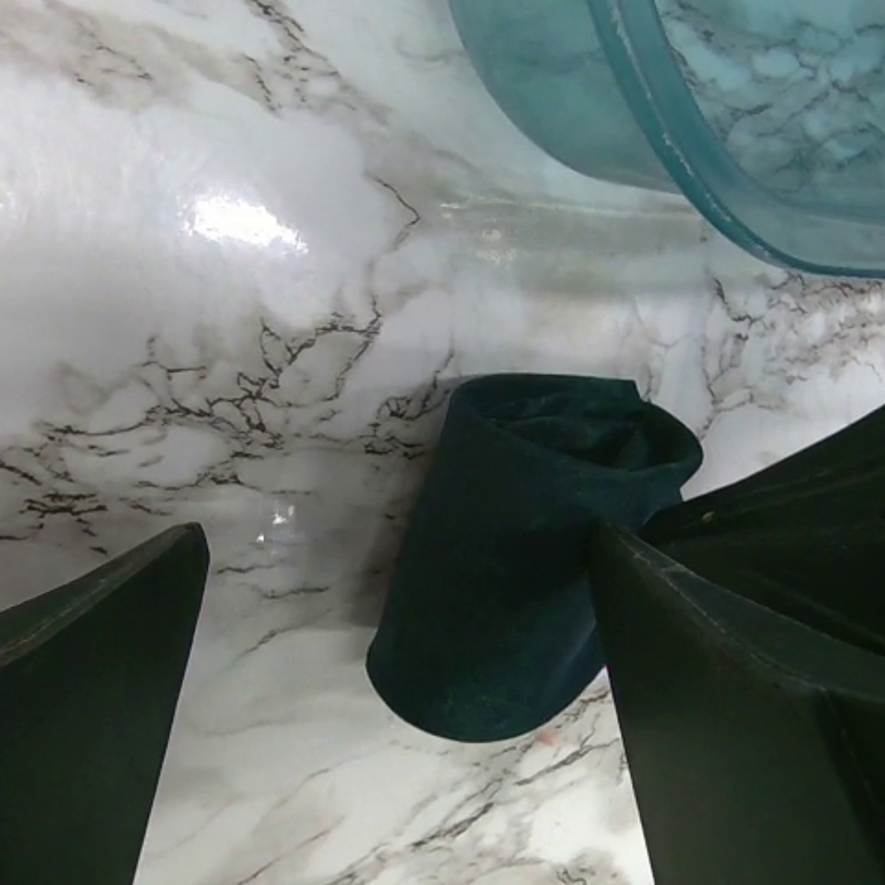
Question: How far forward is the translucent blue plastic tub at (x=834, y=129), measured from the fingertips along where the gripper points, in centimeters? Round it. Digits only.
Answer: 17

Question: I need to line up with the translucent blue plastic tub. How far sideways, in centimeters? Round it. Digits only. Use signs: + is left.
Answer: -15

